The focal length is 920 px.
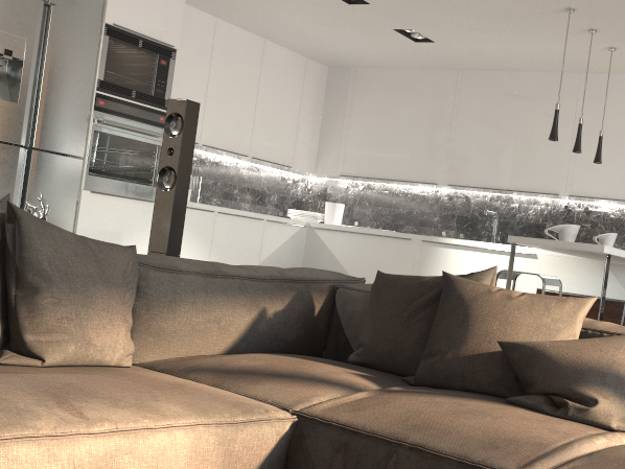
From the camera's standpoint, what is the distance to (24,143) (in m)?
5.98

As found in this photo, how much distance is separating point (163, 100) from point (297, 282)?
3927mm

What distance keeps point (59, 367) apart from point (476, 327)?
1.10 m

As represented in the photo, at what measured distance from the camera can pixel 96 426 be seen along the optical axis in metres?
1.87

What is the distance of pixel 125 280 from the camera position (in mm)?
2563

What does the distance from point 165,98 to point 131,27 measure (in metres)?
0.57

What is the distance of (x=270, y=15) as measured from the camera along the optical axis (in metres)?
7.21

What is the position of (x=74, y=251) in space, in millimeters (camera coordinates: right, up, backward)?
(-582, -43, -2397)

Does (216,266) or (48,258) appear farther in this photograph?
(216,266)

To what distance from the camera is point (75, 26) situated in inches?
244

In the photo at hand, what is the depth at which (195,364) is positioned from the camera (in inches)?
106

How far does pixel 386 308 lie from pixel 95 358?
3.10ft

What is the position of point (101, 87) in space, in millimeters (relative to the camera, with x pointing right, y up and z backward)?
(-1379, 978, -6434)

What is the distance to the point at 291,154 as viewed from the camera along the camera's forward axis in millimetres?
8537

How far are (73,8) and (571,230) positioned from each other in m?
3.44

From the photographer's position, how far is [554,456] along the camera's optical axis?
188 cm

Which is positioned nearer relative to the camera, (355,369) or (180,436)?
(180,436)

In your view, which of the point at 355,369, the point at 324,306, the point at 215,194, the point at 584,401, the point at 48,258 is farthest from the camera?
the point at 215,194

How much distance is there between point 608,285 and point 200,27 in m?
3.76

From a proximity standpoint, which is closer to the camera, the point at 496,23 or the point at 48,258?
the point at 48,258

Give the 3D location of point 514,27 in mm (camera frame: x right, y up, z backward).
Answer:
(1419, 1458, -6371)

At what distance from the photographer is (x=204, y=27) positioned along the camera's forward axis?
24.6 feet

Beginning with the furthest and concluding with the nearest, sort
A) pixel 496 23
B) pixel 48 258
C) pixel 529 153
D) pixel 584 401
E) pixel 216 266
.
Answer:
pixel 529 153, pixel 496 23, pixel 216 266, pixel 48 258, pixel 584 401
